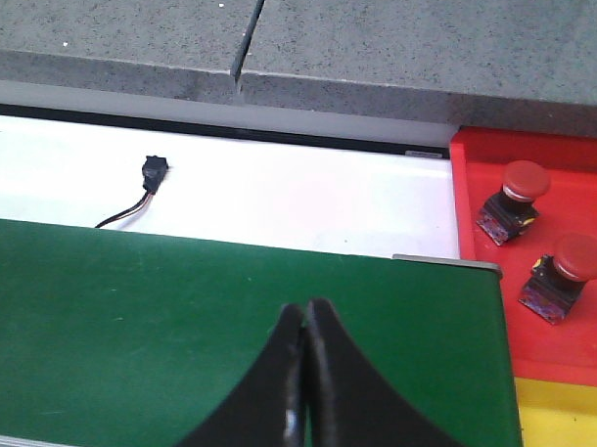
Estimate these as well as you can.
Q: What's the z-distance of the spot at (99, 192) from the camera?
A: Roughly 0.478 m.
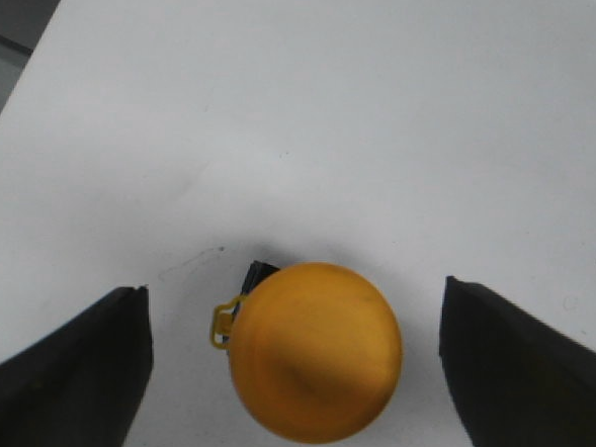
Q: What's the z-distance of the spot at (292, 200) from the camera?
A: Roughly 0.187 m.
